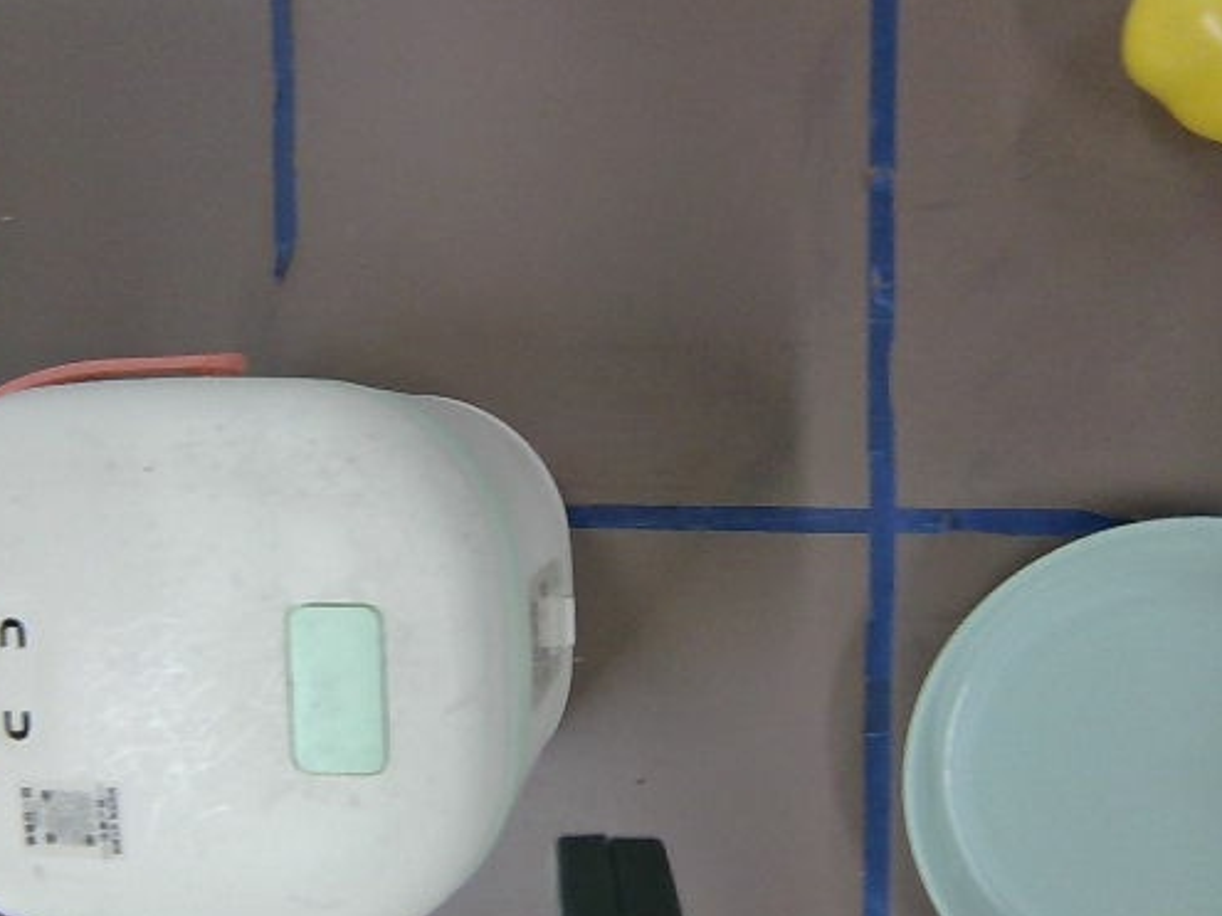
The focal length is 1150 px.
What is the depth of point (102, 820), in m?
0.312
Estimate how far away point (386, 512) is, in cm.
29.5
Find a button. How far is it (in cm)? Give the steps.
Location: (334, 640)
Endpoints: (334, 605), (339, 772)
Span in the image = sqrt((339 - 334)**2 + (772 - 605)**2) = 167 px
Real span ~ 4.4 cm
Distance = focal length * real span / span in the image = 1150 * 4.4 / 167 = 30.3 cm
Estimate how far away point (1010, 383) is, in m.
0.434
